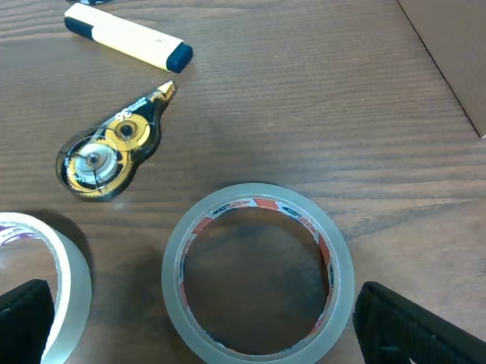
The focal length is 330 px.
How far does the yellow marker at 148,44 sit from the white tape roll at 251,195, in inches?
approx. 5.6 in

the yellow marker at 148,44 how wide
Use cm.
approx. 2.5 cm

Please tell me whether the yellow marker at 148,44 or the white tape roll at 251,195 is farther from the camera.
the yellow marker

